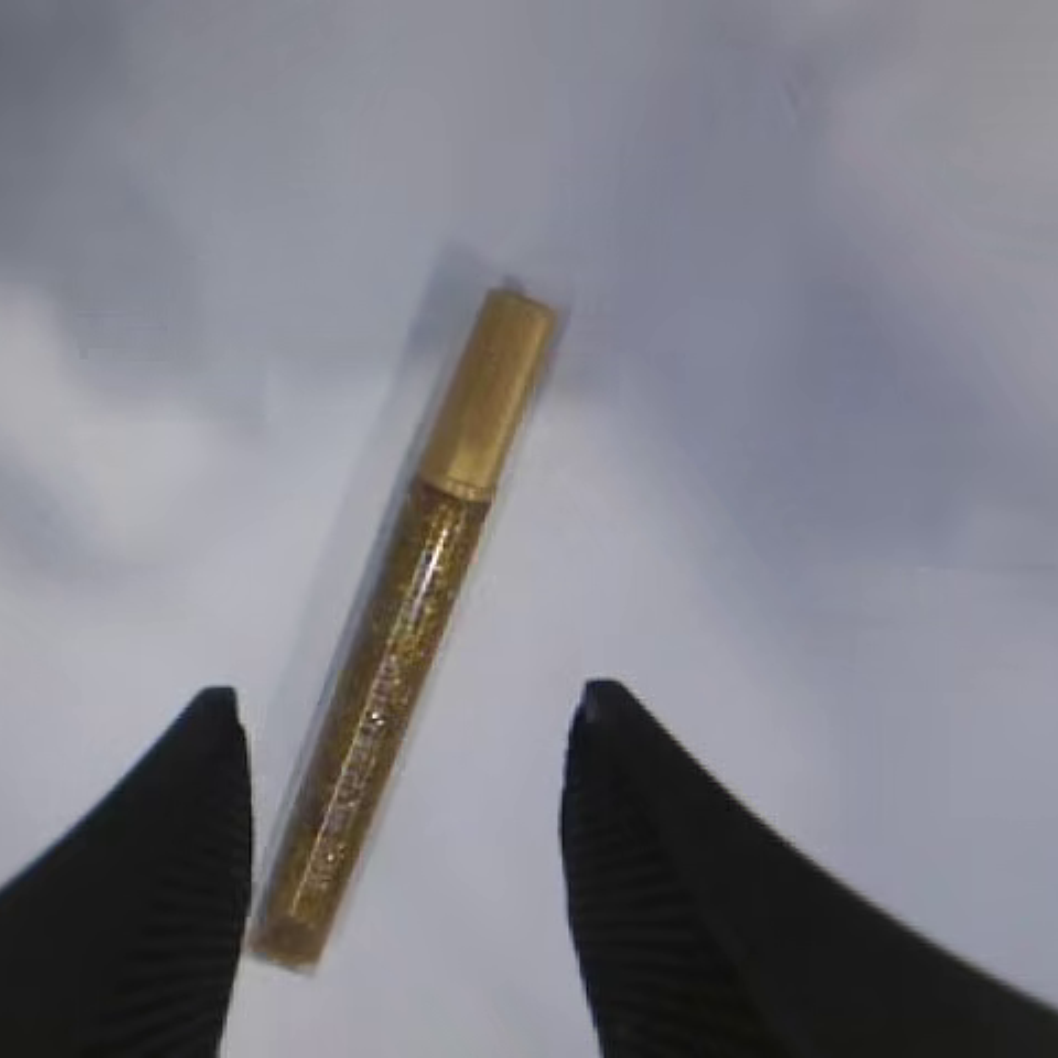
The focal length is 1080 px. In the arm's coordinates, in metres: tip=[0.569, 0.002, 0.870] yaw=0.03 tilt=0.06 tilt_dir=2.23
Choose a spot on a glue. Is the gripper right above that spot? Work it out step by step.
Glue: pixel (404, 629)
Where the gripper would land: (407, 508)
Gap right in the picture ≈ -0.001 m
Gap up in the picture ≈ -0.020 m
Picture right, in the arm's axes = (cos(yaw), sin(yaw)) = (cos(0.03), sin(0.03)) = (1.000, 0.030)
Picture up, in the arm's axes = (-sin(yaw), cos(yaw)) = (-0.030, 1.000)
Move = gap right · picture right + gap up · picture up = -0.001 · (1.000, 0.030) + (-0.020) · (-0.030, 1.000) = (0.000, -0.020) m
Target = tip + move = (0.569, 0.002) + (0.000, -0.020) = (0.569, -0.018) m
Distance to move = √(0.000² + (-0.020)²) = 0.02000 m
Lined up (within 0.02 m)? 0.02000 ≥ 0.02, so no
